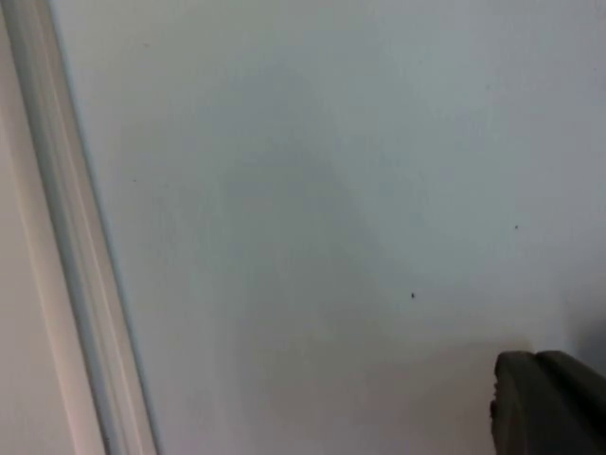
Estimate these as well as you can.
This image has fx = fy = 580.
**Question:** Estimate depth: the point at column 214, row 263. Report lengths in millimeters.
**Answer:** Estimated at 136 mm.

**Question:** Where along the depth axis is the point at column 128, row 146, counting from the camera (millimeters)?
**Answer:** Its depth is about 141 mm.

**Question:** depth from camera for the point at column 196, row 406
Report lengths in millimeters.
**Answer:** The point at column 196, row 406 sits about 132 mm away.

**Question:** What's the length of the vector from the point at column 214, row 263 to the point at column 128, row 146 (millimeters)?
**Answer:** About 36 mm apart.

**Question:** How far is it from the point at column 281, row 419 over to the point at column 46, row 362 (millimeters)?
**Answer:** roughly 56 mm

